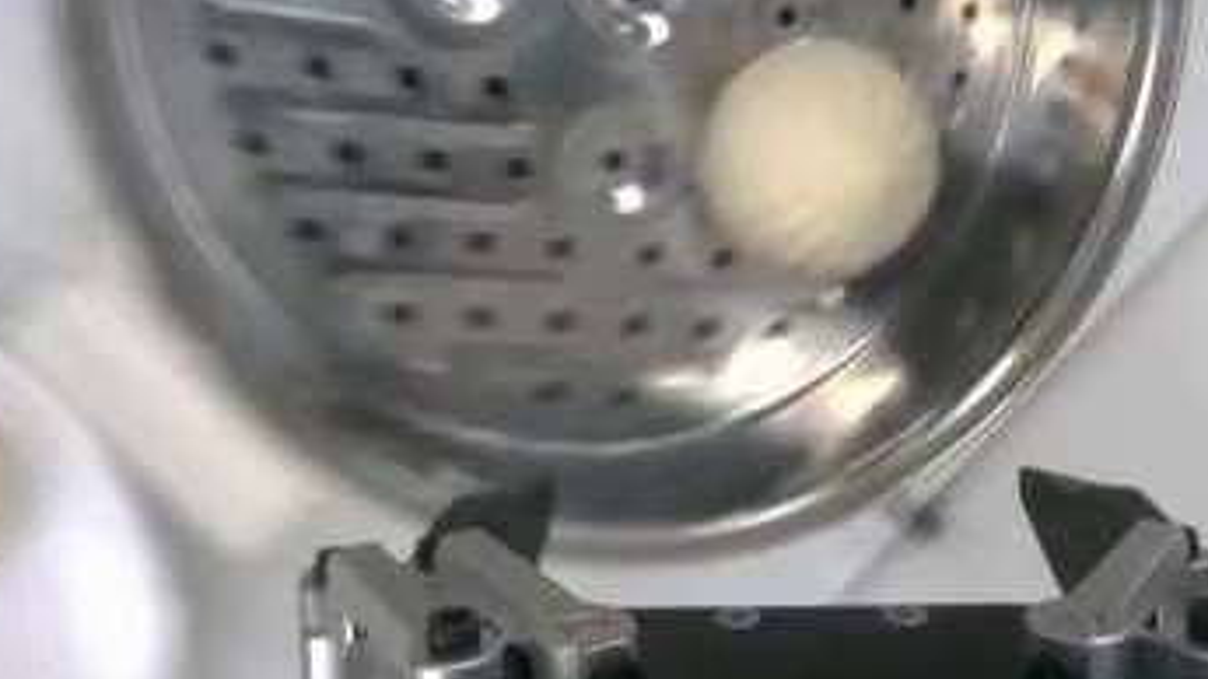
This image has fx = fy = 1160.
width of the baozi (centimeters) = 7
sensor-to-steamer distance (centimeters) = 31
